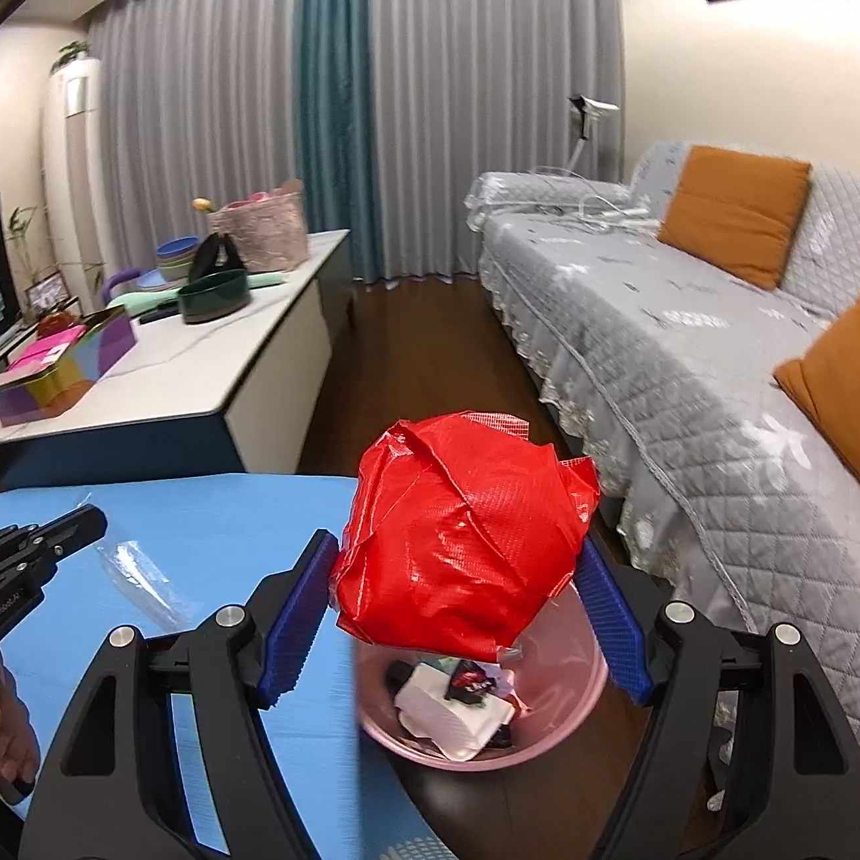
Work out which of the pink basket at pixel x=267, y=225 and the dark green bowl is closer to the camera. It's the dark green bowl.
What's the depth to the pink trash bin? It's about 38.2 cm away.
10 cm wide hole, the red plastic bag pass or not yep
